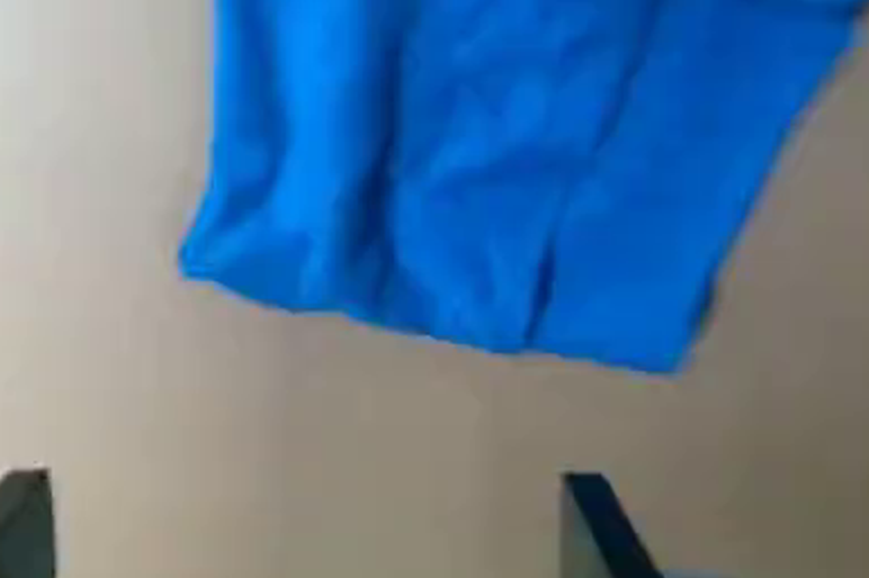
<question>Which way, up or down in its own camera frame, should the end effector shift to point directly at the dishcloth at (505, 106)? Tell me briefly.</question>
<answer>Up from the camera's view.</answer>
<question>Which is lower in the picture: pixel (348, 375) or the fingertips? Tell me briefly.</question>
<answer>The fingertips are lower in the picture.</answer>
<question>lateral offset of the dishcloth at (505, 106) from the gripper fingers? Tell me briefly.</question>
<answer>Should be 5.1cm to the right.</answer>
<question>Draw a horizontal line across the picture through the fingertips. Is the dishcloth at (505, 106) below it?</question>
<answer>No.</answer>
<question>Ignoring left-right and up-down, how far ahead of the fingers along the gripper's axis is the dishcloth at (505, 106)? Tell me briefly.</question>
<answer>Looks like 11.1cm.</answer>
